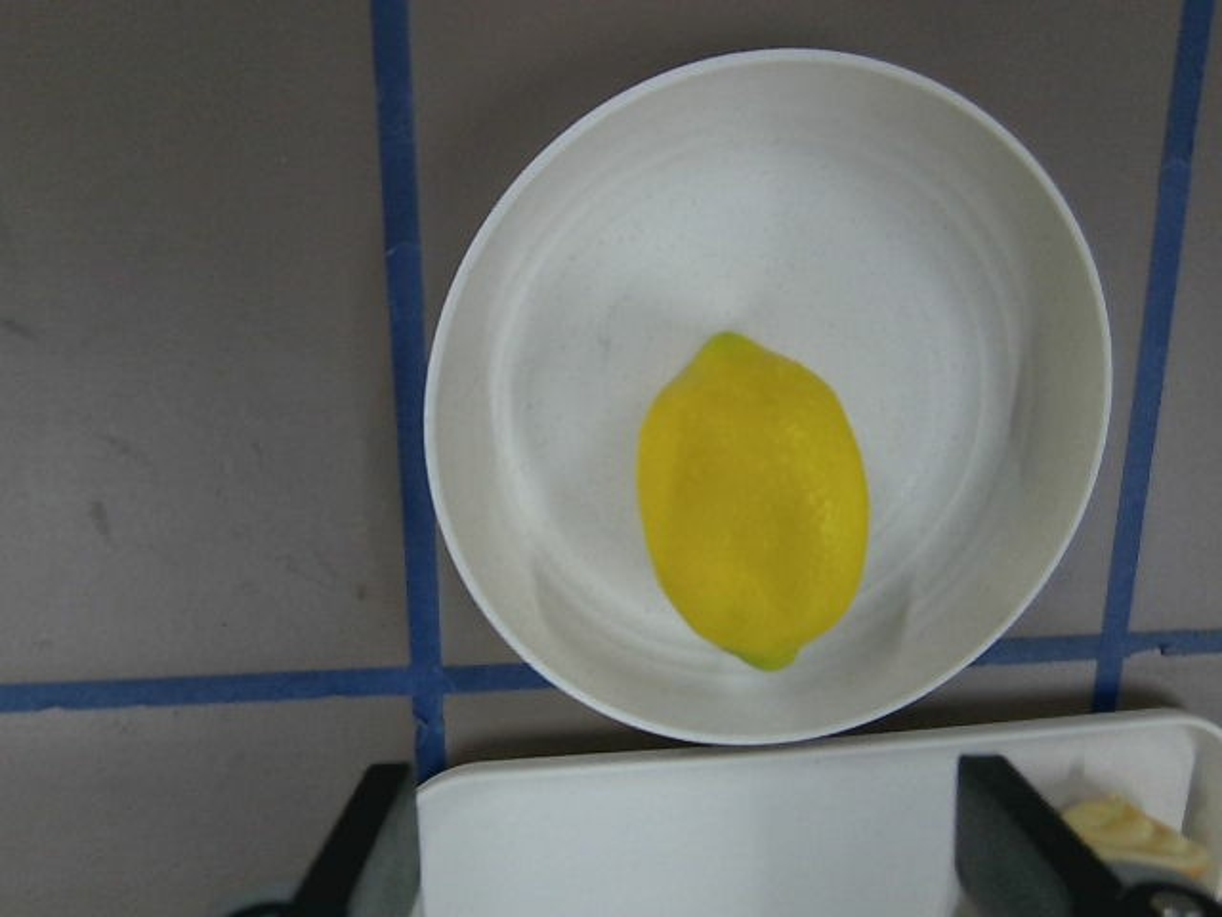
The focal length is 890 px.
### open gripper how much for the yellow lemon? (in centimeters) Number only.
7

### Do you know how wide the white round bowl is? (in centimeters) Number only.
20

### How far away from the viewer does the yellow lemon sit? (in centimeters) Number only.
23

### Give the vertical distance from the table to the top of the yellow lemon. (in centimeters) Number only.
6

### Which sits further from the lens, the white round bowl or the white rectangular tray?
white rectangular tray

